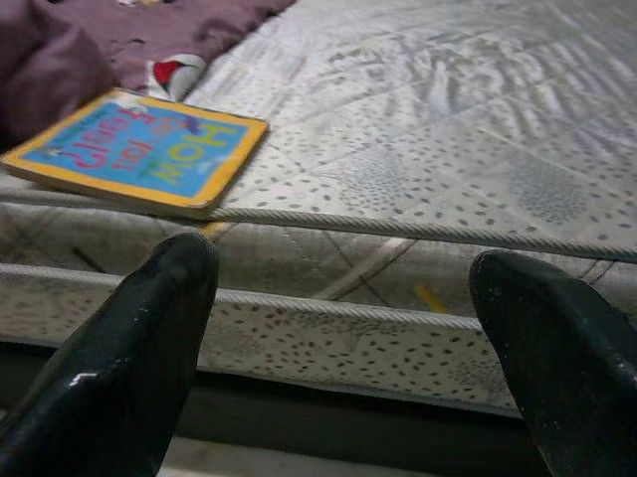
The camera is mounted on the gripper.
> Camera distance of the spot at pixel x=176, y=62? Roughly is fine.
20 in.
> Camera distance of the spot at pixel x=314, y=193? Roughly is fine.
14 in.
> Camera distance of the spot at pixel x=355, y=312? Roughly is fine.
13 in.
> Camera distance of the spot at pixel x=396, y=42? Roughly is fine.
26 in.
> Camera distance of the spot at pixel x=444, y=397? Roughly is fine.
16 in.
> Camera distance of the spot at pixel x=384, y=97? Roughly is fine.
20 in.
